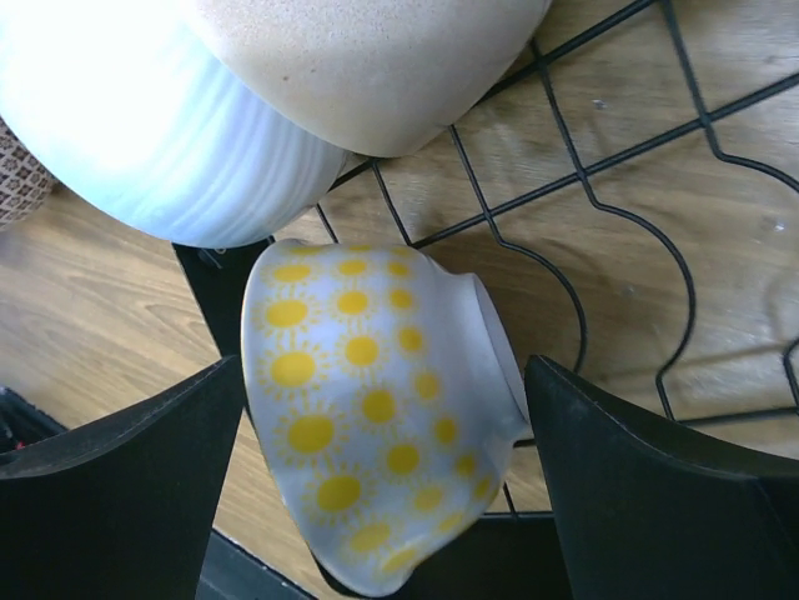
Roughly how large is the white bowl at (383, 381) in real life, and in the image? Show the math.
Real span ≈ 9.1 cm
Edges: (328, 246), (442, 545)
Span in pixels = √((442 - 328)² + (545 - 246)²) = 320 px
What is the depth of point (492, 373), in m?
0.13
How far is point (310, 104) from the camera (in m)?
0.10
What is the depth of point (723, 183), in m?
0.16
